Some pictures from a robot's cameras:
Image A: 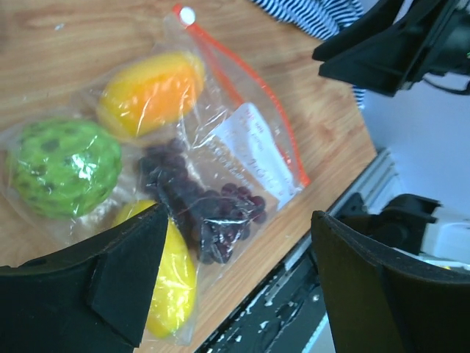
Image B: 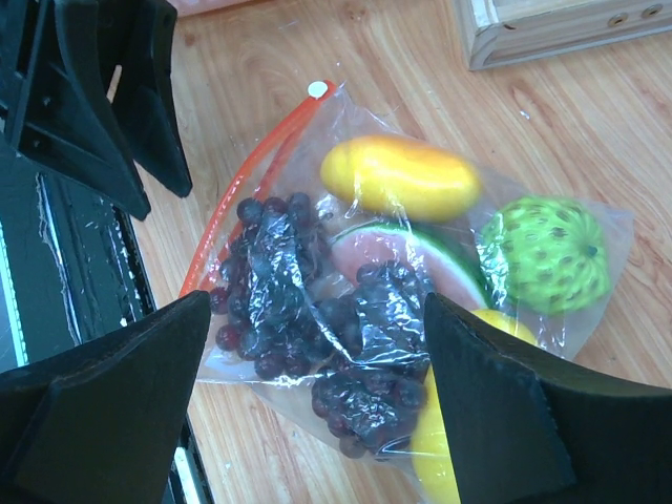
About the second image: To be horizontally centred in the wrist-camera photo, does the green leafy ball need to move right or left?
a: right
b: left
b
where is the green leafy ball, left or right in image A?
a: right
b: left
b
